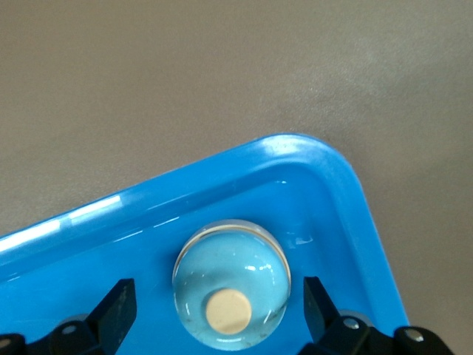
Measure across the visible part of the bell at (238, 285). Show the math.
Physical size ≈ 5.9 cm
Opposite edges: (172, 285), (290, 285)
Size in the image = 290 - 172 = 118 px
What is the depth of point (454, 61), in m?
0.160
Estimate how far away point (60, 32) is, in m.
0.163
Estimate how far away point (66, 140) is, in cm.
16.6
